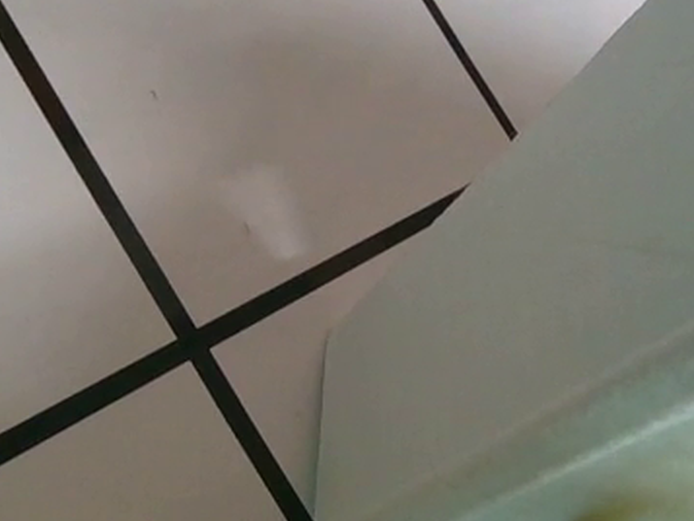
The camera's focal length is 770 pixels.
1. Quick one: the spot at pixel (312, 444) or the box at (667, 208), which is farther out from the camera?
the spot at pixel (312, 444)
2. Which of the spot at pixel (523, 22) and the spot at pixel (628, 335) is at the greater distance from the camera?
the spot at pixel (523, 22)
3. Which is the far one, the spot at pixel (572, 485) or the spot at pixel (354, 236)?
the spot at pixel (354, 236)
